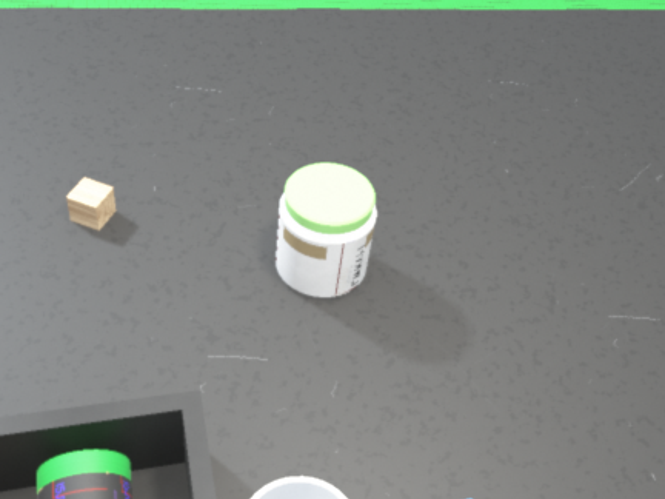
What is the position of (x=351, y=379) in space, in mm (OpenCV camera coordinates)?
(16, 108, 706)

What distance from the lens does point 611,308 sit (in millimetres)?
789

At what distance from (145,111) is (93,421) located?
0.44 metres

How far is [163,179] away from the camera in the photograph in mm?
851

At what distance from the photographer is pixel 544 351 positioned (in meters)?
0.74

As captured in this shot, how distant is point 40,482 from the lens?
1.807 ft

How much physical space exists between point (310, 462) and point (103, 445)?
15.3 cm

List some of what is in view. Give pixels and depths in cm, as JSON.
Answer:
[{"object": "block", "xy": [91, 204], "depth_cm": 77.6}, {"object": "jar", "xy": [325, 230], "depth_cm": 70.1}]

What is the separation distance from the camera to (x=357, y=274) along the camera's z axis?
2.484ft

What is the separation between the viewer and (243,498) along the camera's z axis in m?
0.62

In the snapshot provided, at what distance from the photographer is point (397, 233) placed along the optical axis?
831mm

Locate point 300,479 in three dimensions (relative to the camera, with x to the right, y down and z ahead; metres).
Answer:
(-0.020, 0.150, 0.552)

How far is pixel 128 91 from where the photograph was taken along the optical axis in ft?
3.09
